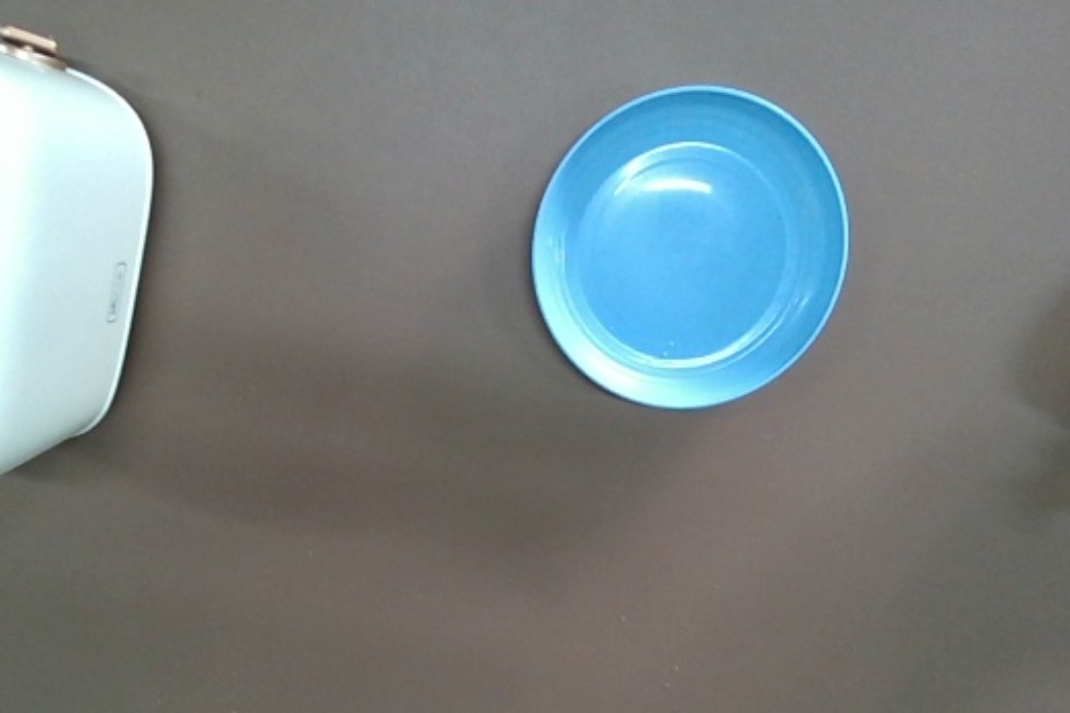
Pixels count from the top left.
- What would you say the width of the blue plate is? [centimeters] Round it.
- around 20cm
